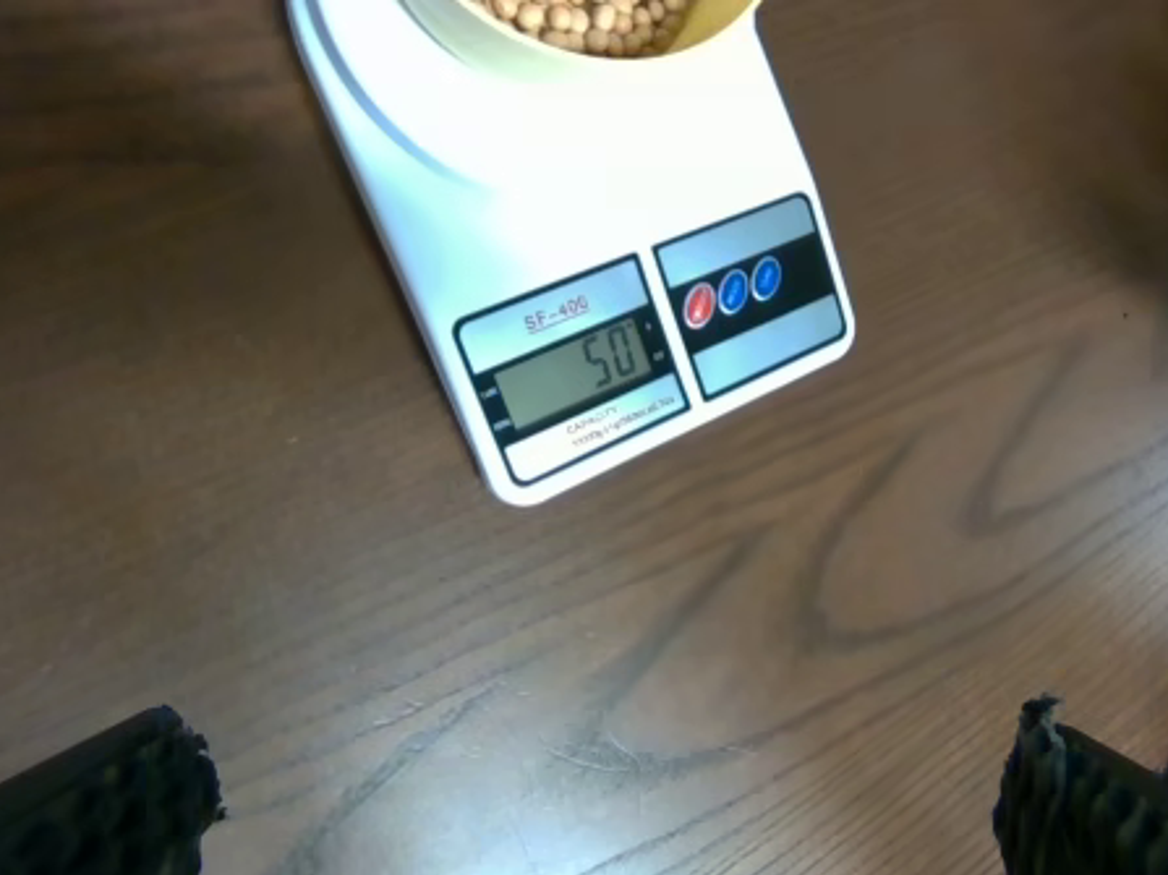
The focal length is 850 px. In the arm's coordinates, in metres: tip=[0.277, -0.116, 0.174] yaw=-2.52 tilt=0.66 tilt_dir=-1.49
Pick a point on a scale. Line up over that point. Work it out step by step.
Scale: pixel (597, 207)
Where the gripper would land: (390, 632)
Error right in the image ≈ 0.055 m
Error up in the image ≈ 0.135 m
Image right, in the arm's axes = (cos(yaw), sin(yaw)) = (cos(-2.52), sin(-2.52)) = (-0.813, -0.582)
Image up, in the arm's axes = (-sin(yaw), cos(yaw)) = (0.582, -0.813)
Move = error right * image right + error up * image up = 0.055 * (-0.813, -0.582) + 0.135 * (0.582, -0.813) = (0.034, -0.142) m
Goal = tip + move = (0.277, -0.116) + (0.034, -0.142) = (0.311, -0.258) m
Length of the move = sqrt(0.034^2 + (-0.142)^2) = 0.146 m
Already lined up (within 0.02 m)? 0.146 >= 0.02, so no
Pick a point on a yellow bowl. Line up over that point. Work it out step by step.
Yellow bowl: pixel (487, 43)
Where the gripper would land: (390, 632)
Error right in the image ≈ 0.007 m
Error up in the image ≈ 0.151 m
Image right, in the arm's axes = (cos(yaw), sin(yaw)) = (cos(-2.52), sin(-2.52)) = (-0.813, -0.582)
Image up, in the arm's axes = (-sin(yaw), cos(yaw)) = (0.582, -0.813)
Move = error right * image right + error up * image up = 0.007 * (-0.813, -0.582) + 0.151 * (0.582, -0.813) = (0.082, -0.127) m
Goal = tip + move = (0.277, -0.116) + (0.082, -0.127) = (0.359, -0.243) m
Length of the move = sqrt(0.082^2 + (-0.127)^2) = 0.151 m
Already lined up (within 0.02 m)? 0.151 >= 0.02, so no
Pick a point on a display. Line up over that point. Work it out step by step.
Display: pixel (591, 364)
Where the gripper would land: (390, 632)
Error right in the image ≈ 0.057 m
Error up in the image ≈ 0.086 m
Image right, in the arm's axes = (cos(yaw), sin(yaw)) = (cos(-2.52), sin(-2.52)) = (-0.813, -0.582)
Image up, in the arm's axes = (-sin(yaw), cos(yaw)) = (0.582, -0.813)
Move = error right * image right + error up * image up = 0.057 * (-0.813, -0.582) + 0.086 * (0.582, -0.813) = (0.004, -0.103) m
Goal = tip + move = (0.277, -0.116) + (0.004, -0.103) = (0.281, -0.219) m
Length of the move = sqrt(0.004^2 + (-0.103)^2) = 0.103 m
Already lined up (within 0.02 m)? 0.103 >= 0.02, so no
